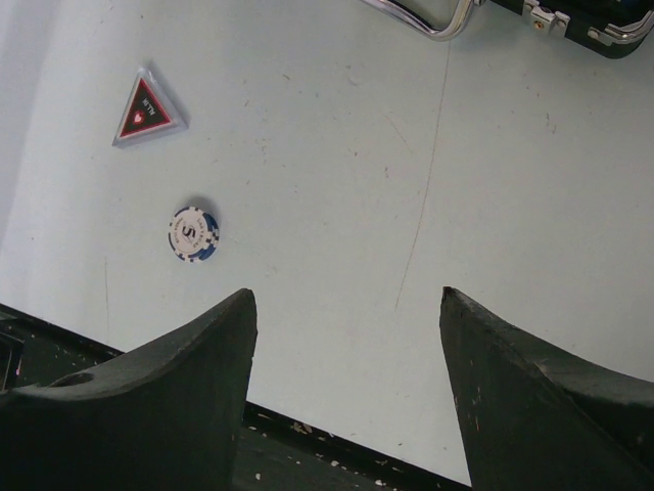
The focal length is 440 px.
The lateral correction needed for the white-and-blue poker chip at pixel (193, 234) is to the left.
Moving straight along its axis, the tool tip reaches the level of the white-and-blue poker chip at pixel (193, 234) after 5.5 inches.
